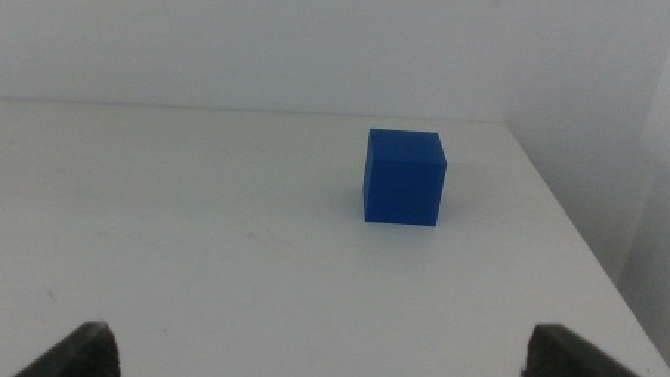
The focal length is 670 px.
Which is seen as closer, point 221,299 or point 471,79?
point 221,299

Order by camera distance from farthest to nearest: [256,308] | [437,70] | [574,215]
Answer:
[574,215] > [437,70] > [256,308]

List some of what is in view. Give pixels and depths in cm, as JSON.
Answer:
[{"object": "blue cube", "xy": [405, 176], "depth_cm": 45.5}]

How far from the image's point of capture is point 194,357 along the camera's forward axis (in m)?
0.339

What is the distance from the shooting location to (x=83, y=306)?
36.5 centimetres

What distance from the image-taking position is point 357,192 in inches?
20.18

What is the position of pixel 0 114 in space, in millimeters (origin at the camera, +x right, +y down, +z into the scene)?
(-308, -68, 597)

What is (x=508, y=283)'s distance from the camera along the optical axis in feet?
1.382

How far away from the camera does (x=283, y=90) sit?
0.638 metres

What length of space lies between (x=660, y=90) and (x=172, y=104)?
0.456m

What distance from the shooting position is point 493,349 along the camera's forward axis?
0.365 m

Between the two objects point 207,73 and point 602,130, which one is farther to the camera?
point 602,130

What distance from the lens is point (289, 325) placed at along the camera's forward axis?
14.45 inches

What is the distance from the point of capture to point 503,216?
498mm

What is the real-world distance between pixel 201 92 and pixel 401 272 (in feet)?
1.011

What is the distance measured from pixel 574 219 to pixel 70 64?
20.77 inches

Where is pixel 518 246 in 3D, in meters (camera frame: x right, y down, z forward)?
(0.122, 0.039, 0.461)

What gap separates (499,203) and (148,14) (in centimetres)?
34.9
